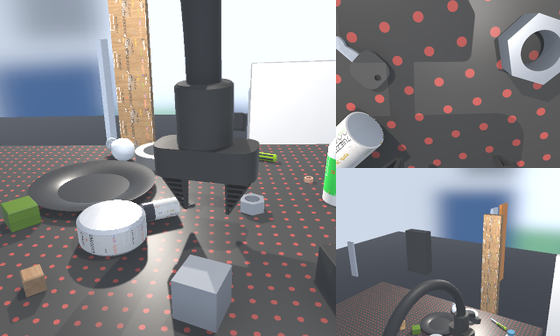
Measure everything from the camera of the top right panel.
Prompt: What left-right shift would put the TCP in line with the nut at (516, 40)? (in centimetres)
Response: Looks like 3.4 centimetres right.

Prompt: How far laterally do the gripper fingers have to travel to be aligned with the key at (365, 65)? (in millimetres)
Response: Best guess: 48 millimetres left.

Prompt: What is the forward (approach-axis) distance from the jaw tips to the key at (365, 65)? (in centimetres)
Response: Still 1.9 centimetres.

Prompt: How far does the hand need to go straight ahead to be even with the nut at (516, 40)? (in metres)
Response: Roughly 0.007 metres ahead of the tips.

